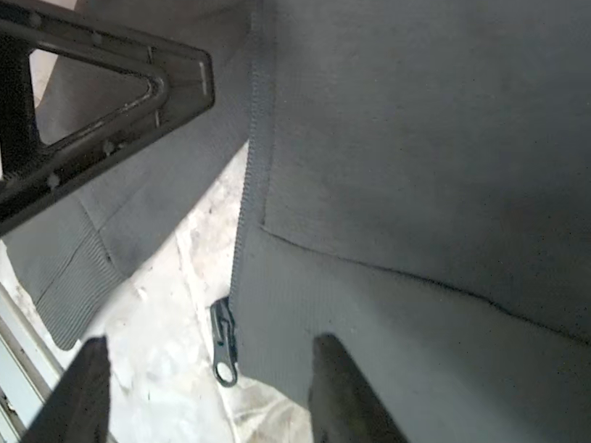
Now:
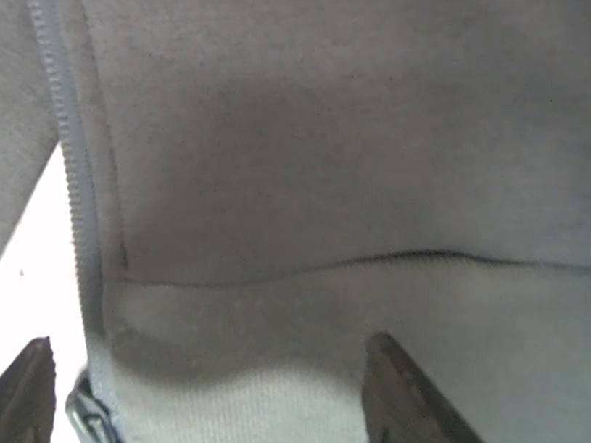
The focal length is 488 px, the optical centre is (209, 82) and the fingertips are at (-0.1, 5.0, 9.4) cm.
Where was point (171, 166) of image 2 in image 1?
[299, 163]
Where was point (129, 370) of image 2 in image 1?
[251, 292]
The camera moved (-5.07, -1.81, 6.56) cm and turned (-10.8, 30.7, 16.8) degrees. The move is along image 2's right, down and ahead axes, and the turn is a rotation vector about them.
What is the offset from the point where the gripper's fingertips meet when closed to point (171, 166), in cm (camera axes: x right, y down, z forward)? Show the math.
Same point in image 1: (299, 163)
Lens distortion: small
Without the rotation = (299, 163) rotated by (10.8, -30.7, -16.8) degrees = (39, 80)
Parallax in x = 39 - 171 = -132 px
Pixels from centre = 39 - 209 = -170 px
Depth = (focal length * move right - pixels from centre * move ahead) / parallax = (488 * (-5.07) - (-170) * 6.56) / (-132) = (-2474.16 - (-1115.2)) / (-132) = -1358.96 / (-132) = 10.3 cm
Right of the camera: about -0.8 cm
Down from the camera: about 1.6 cm
Offset = (right, down, depth) - fingertips = (-0.8, 1.6, 10.3) - (-0.1, 5.0, 9.4) = (-0.7, -3.4, 0.9) cm
Between the fingers? no
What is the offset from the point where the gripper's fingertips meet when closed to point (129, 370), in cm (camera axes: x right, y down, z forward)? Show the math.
Same point in image 1: (251, 292)
Lens distortion: small
Without the rotation = (251, 292) rotated by (10.8, -30.7, -16.8) degrees = (32, 218)
Parallax in y = 218 - 370 = -152 px
Pixels from centre = 218 - 82 = 136 px
Depth = (focal length * move down - pixels from centre * move ahead) / parallax = (488 * (-1.81) - 136 * 6.56) / (-152) = (-883.28 - 892.16) / (-152) = -1775.44 / (-152) = 11.7 cm
Right of the camera: about -1.9 cm
Down from the camera: about 6.5 cm
Offset = (right, down, depth) - fingertips = (-1.9, 6.5, 11.7) - (-0.1, 5.0, 9.4) = (-1.8, 1.5, 2.3) cm
Between the fingers? no
